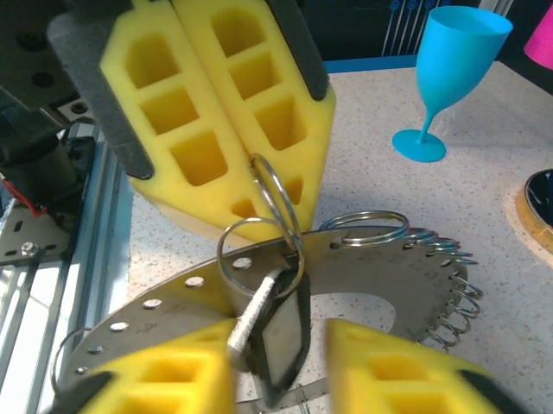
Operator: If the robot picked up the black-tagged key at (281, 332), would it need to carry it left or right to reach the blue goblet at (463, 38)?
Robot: Right.
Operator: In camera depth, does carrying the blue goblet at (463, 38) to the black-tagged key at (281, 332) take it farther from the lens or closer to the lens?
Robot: Closer.
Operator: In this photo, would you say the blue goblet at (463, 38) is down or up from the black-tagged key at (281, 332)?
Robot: Up.
